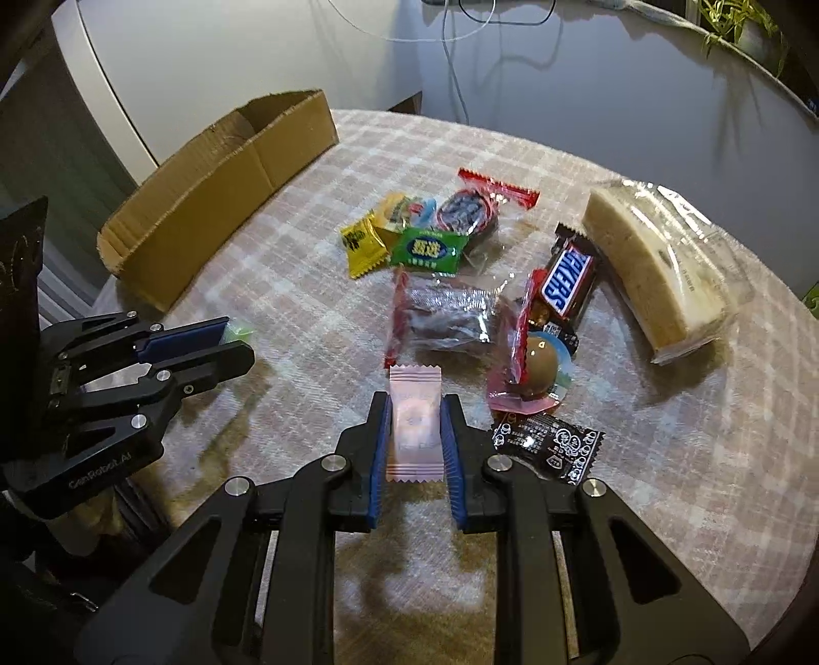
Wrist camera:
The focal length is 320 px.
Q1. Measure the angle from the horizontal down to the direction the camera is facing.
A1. About 61°

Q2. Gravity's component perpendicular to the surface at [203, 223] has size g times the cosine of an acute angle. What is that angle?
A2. About 85°

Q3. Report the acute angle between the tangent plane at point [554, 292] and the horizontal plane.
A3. About 6°

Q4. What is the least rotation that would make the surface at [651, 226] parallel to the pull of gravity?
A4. About 86°

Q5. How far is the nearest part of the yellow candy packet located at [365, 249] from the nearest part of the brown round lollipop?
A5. About 9.8 centimeters

